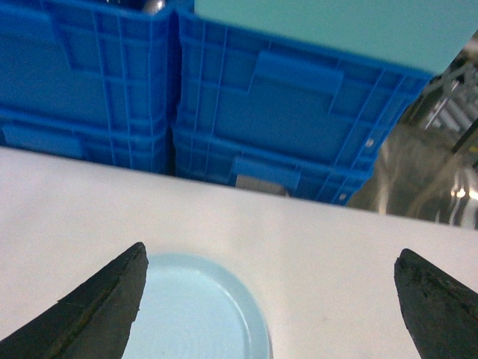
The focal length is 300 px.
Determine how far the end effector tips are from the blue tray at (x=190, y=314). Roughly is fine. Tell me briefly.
Around 23 centimetres to the blue tray at (x=190, y=314).
